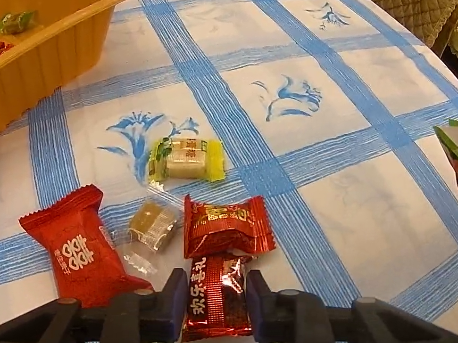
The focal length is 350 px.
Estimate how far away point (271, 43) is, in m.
0.292
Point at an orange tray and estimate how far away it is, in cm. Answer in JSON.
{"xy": [39, 49], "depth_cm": 18.9}
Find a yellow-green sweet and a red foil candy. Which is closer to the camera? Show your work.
Yellow-green sweet: pixel (187, 159), depth ≈ 20.0 cm
Red foil candy: pixel (228, 230), depth ≈ 17.1 cm
Compare the depths: 17.1 < 20.0
Closer: red foil candy
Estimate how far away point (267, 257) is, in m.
0.183
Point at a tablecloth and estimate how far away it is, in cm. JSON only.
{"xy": [322, 91], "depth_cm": 26.1}
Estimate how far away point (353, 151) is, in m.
0.229
